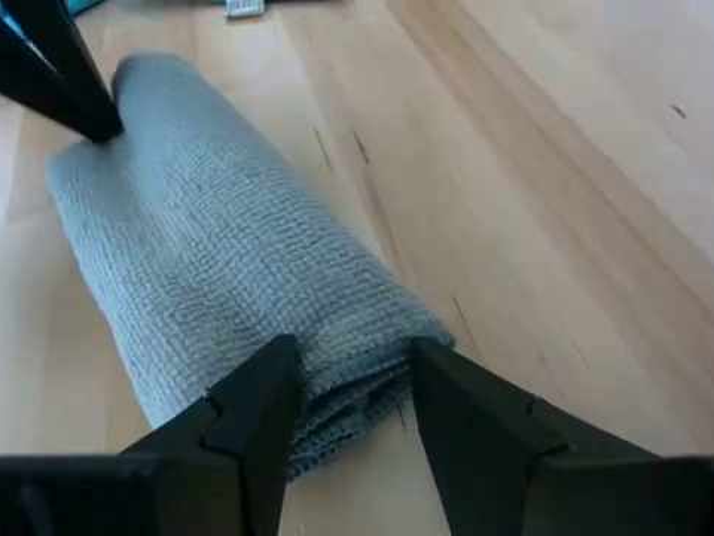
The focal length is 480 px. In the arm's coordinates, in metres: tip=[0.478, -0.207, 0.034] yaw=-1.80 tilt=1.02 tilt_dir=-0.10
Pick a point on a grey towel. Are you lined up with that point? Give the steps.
Grey towel: at (222, 261)
Going straight down, the gripper lands at: (355, 356)
Error right in the picture ≈ -0.030 m
Error up in the picture ≈ 0.023 m
Picture right, in the arm's axes = (cos(yaw), sin(yaw)) = (cos(-1.80), sin(-1.80)) = (-0.227, -0.974)
Picture up, in the arm's axes = (-sin(yaw), cos(yaw)) = (0.974, -0.227)
Move = error right · picture right + error up · picture up = -0.030 · (-0.227, -0.974) + 0.023 · (0.974, -0.227) = (0.029, 0.024) m
New position = tip + move = (0.478, -0.207) + (0.029, 0.024) = (0.507, -0.183) m
Length of the move = √(0.029² + 0.024²) = 0.038 m
Lined up (within 0.02 m)? 0.038 ≥ 0.02, so no
